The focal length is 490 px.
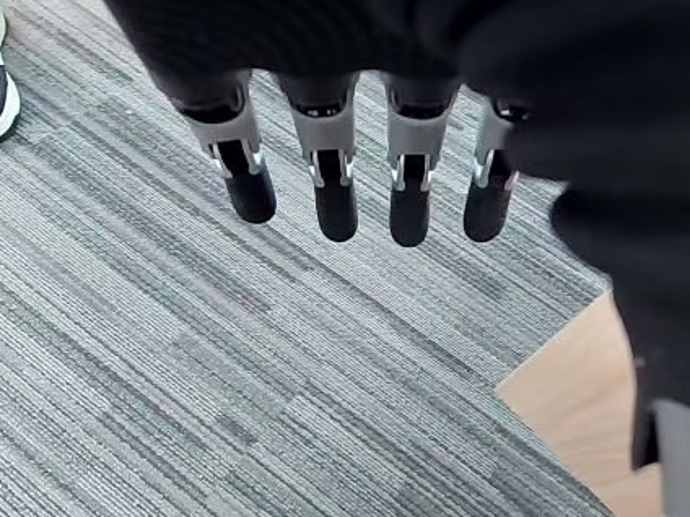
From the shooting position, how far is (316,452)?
507mm

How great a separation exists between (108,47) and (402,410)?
26.14 inches

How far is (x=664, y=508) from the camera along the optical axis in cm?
6.5

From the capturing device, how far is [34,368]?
54.2cm

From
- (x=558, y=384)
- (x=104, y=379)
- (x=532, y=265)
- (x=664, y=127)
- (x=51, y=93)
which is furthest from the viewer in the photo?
(x=51, y=93)

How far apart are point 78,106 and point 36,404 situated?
1.335 ft

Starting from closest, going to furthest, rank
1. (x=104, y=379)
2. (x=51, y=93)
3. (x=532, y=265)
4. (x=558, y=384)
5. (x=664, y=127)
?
(x=664, y=127) → (x=558, y=384) → (x=104, y=379) → (x=532, y=265) → (x=51, y=93)

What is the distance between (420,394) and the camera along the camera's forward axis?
1.788 ft

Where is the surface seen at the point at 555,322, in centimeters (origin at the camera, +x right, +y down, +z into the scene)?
(26.8, 8.1, 59.8)

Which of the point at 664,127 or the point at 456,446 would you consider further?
the point at 456,446

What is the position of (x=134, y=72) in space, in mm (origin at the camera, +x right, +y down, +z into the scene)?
(-292, -257, 767)

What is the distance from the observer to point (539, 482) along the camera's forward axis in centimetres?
49.8

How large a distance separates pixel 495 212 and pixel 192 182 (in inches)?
23.21

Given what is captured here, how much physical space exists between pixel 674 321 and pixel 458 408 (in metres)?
0.522

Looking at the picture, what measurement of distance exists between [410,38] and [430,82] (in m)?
0.058

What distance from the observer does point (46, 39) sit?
78.8 centimetres

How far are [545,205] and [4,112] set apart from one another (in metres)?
0.710

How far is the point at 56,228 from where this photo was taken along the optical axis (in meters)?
0.631

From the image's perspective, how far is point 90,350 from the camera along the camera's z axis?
55.5cm

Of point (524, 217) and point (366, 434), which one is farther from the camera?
point (524, 217)

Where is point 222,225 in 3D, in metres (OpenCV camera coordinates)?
(-0.152, -0.039, 0.648)

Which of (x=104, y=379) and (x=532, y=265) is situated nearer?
(x=104, y=379)

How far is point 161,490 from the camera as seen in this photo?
1.586ft
